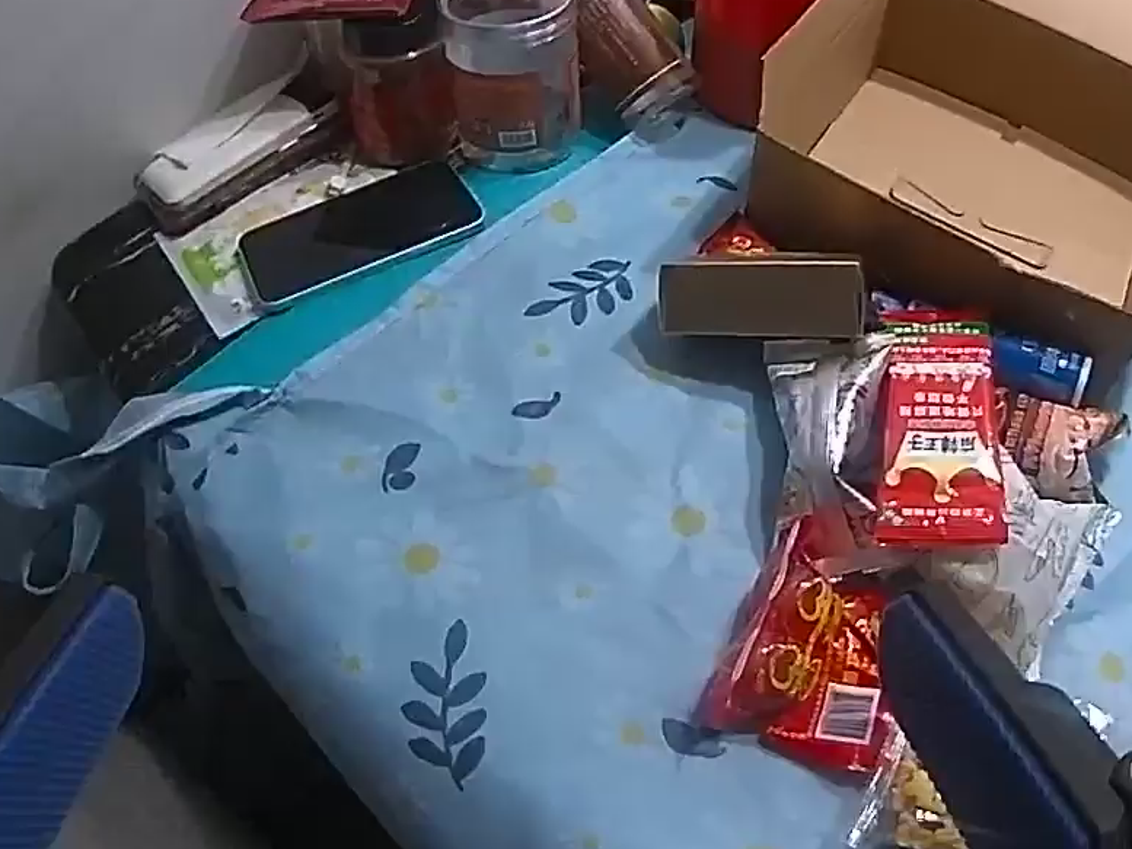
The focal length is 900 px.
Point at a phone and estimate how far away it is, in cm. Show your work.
Pixel: (360, 227)
Edge pixels: (248, 277), (467, 185)
Apparent size = sqrt((467 - 248)^2 + (277 - 185)^2) = 238 px
Real size: about 14.4 cm
Depth = focal length * real size / apparent size = 900 * 14.4 / 238 = 54.5 cm
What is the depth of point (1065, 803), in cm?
6.3
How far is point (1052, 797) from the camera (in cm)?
6.4
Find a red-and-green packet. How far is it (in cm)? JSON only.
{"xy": [936, 446], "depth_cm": 35.9}
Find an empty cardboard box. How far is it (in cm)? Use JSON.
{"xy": [870, 242], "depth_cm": 43.0}
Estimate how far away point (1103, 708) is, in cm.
30.9
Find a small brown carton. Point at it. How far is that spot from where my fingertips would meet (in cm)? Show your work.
Where the fingertips would meet: at (501, 555), depth: about 13.1 cm
Small brown carton: at (761, 300), depth: about 41.4 cm
Forward = object depth - fingertip depth = 41.4 - 13.1 = 28.3 cm
Right of the fingertips: about 12.3 cm
Down from the fingertips: about -4.5 cm
Distance = sqrt(forward^2 + right^2 + down^2) = sqrt(28.3^2 + 12.3^2 + (-4.5)^2) = 31.2 cm
